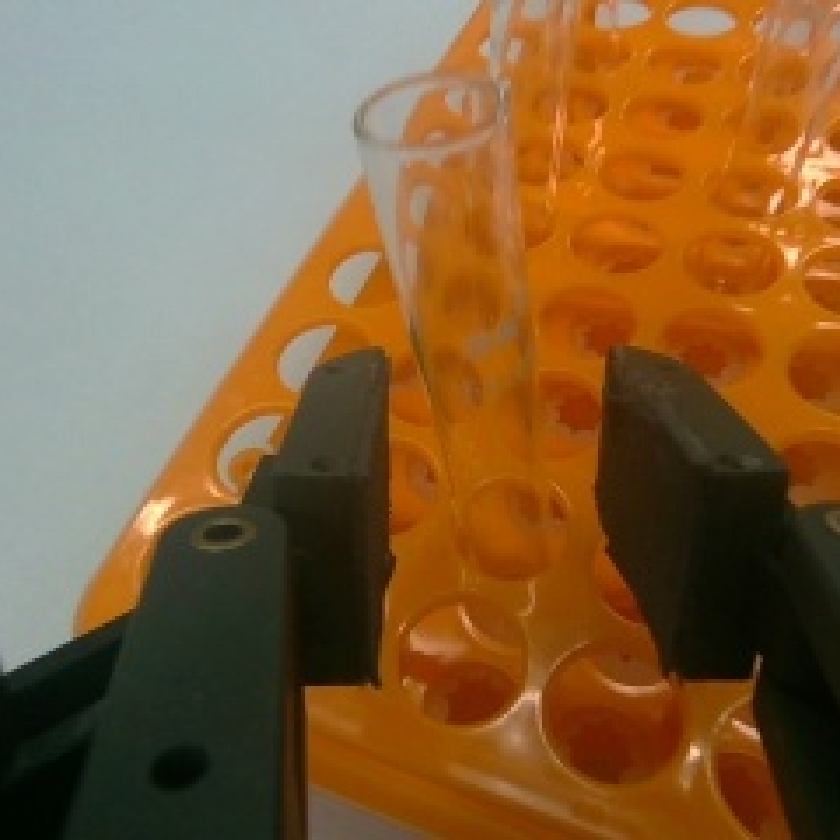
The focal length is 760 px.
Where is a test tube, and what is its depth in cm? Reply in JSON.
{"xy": [810, 75], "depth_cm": 18.1}
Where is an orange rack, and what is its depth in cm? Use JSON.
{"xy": [526, 733], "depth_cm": 10.3}
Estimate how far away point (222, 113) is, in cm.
28.6
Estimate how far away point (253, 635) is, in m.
0.060
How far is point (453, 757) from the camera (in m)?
0.102
